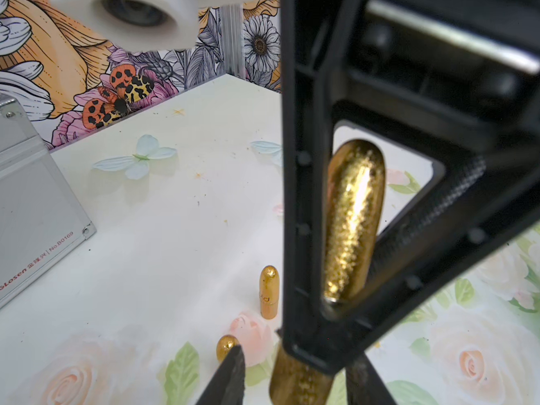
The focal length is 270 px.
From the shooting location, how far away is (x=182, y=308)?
302mm

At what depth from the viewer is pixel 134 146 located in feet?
1.635

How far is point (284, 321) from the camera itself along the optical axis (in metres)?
0.066

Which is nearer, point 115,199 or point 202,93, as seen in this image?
point 115,199

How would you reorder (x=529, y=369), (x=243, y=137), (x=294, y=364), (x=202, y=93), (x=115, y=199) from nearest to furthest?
(x=294, y=364) < (x=529, y=369) < (x=115, y=199) < (x=243, y=137) < (x=202, y=93)

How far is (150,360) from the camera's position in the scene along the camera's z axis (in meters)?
0.268

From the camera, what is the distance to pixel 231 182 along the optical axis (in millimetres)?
441

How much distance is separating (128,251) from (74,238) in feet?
0.196

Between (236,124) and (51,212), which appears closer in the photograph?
(51,212)

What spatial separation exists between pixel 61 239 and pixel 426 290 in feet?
1.260

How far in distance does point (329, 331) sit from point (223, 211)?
344mm

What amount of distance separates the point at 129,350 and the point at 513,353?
385mm

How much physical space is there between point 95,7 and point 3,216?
277mm

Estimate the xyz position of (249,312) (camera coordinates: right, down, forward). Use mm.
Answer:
(-20, 109, 296)

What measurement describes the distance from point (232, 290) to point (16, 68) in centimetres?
44.0

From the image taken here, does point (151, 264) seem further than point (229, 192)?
No

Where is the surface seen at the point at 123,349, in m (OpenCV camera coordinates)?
(-0.136, 0.130, 0.275)

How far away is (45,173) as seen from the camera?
296 mm

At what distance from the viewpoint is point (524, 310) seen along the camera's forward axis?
292 mm

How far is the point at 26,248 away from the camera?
0.998ft

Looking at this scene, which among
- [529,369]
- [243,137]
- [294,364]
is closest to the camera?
[294,364]

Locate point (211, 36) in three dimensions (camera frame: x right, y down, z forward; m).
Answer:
(-0.139, -0.381, 0.698)

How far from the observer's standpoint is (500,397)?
9.27 inches
